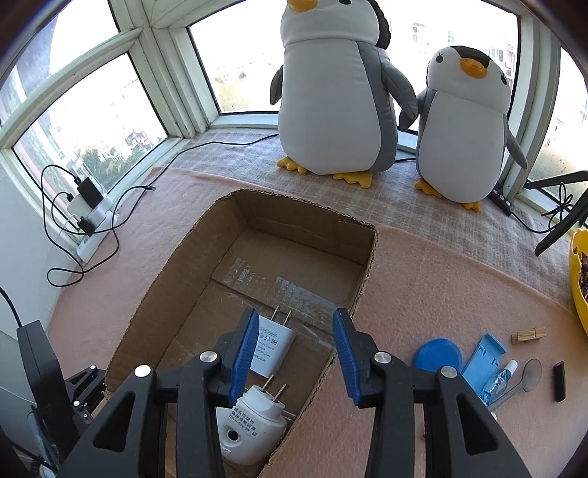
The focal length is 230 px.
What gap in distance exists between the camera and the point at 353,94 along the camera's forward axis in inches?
8.14

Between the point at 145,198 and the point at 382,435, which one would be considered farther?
the point at 145,198

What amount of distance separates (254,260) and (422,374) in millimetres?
207

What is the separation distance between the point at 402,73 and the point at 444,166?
127 millimetres

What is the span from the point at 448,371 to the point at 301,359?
0.144 metres

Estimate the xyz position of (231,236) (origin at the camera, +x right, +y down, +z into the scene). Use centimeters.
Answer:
(-7.5, -2.2, 26.1)

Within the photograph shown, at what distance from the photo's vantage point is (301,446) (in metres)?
0.144

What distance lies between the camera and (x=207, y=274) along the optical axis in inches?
9.52

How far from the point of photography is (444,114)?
0.577 ft

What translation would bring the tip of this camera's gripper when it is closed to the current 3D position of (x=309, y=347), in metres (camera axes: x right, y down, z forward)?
(0.012, 0.045, 0.061)

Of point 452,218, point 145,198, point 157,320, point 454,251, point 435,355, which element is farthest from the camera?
point 145,198

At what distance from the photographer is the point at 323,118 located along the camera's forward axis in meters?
0.243

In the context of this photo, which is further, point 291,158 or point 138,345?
point 291,158

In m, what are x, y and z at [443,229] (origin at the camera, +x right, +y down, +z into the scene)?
(0.183, -0.032, 0.235)

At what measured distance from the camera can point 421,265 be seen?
0.707ft

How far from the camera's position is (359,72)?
18.4 centimetres

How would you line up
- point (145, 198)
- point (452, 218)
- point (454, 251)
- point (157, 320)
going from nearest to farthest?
1. point (157, 320)
2. point (454, 251)
3. point (452, 218)
4. point (145, 198)

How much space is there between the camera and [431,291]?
0.198 metres

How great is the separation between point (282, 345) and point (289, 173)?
256 mm

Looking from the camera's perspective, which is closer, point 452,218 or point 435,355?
point 435,355

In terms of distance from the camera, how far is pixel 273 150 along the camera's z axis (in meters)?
0.384

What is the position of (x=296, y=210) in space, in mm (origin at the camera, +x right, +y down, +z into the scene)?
(1, -43, 216)

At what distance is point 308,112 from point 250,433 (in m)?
0.326

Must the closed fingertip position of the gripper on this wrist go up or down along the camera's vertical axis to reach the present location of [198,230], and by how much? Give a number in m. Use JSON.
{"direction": "up", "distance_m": 0.062}

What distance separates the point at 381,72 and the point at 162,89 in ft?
1.673

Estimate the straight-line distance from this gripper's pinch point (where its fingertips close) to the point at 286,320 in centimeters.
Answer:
8.0

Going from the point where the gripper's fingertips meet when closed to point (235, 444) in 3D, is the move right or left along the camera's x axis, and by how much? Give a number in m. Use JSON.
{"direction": "left", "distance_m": 0.042}
